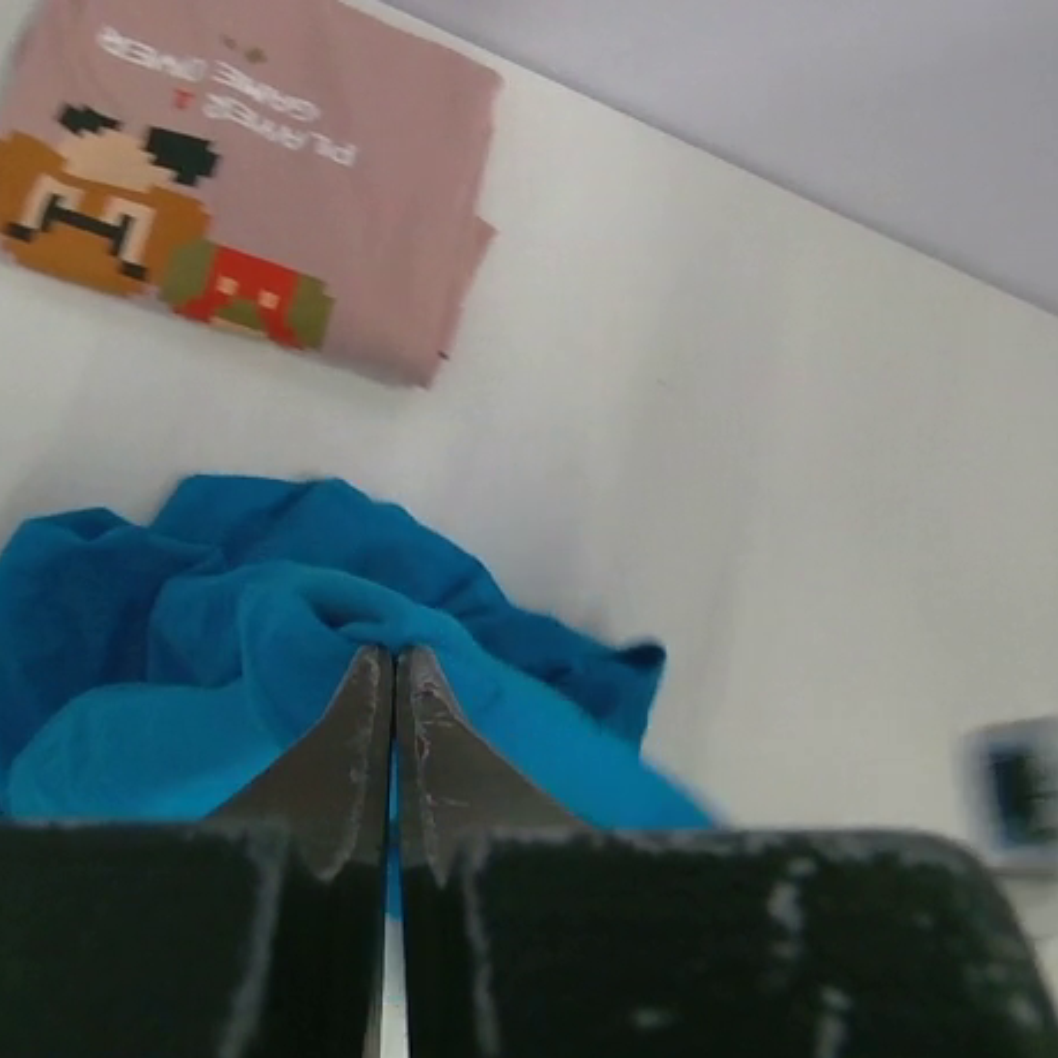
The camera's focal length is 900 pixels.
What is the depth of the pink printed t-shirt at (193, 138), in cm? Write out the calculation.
Real size ≈ 25.7 cm
Edges: (8, 82), (489, 229)
Size in the image = √((489 − 8)² + (229 − 82)²) = 503 px
Distance from the camera = focal length × real size / size in the image = 900 × 25.7 / 503 = 46.0 cm
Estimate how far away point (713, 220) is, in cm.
56.4
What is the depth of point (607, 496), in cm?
49.6
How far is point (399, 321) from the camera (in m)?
0.455
